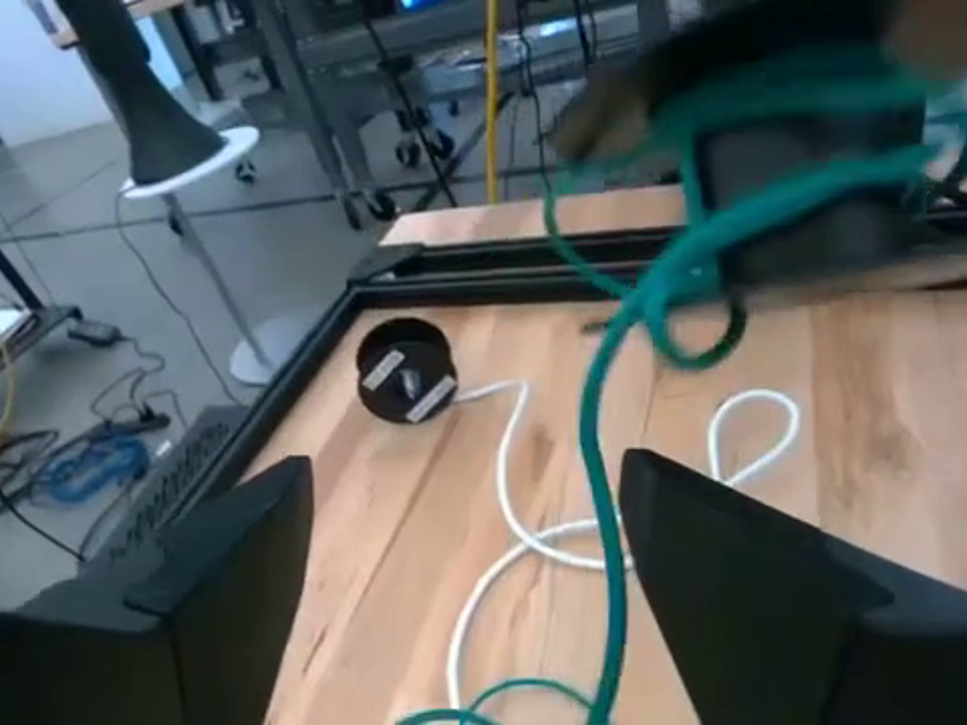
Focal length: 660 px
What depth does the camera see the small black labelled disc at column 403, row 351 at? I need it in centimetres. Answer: Roughly 42.8 centimetres.
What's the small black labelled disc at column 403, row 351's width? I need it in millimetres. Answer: Roughly 63 millimetres.
